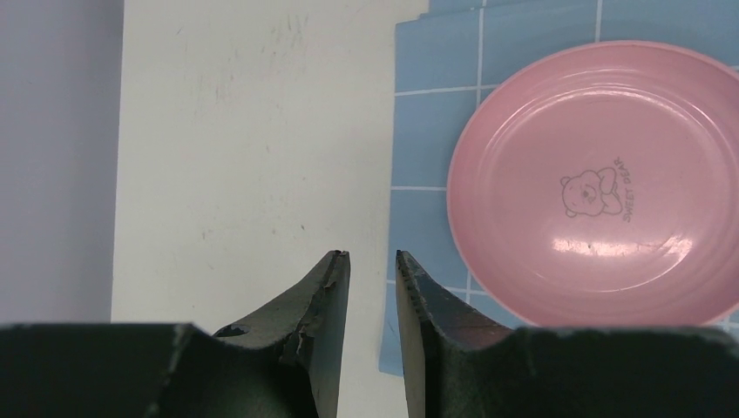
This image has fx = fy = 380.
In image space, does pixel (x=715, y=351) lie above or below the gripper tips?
below
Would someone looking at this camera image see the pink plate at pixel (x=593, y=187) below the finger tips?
no
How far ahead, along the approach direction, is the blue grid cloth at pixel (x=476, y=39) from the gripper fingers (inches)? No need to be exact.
approximately 9 inches
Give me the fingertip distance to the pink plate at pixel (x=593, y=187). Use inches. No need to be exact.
approximately 8 inches
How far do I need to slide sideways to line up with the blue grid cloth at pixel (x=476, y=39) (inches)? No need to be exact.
3 inches to the right
